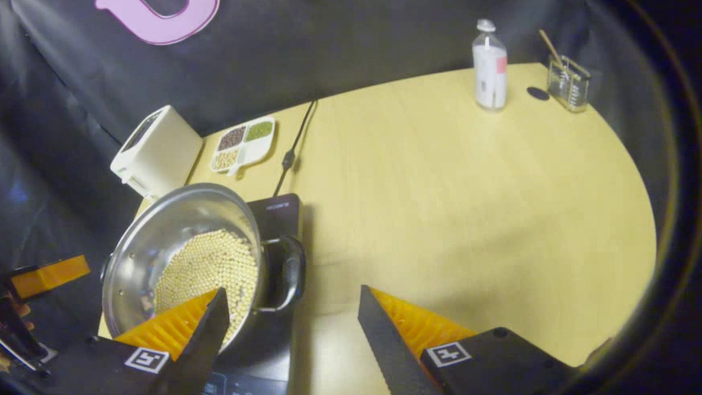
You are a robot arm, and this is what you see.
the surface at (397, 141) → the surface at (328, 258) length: 10.1 inches
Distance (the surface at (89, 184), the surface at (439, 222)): 35.9 inches
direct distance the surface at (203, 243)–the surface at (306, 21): 19.4 inches
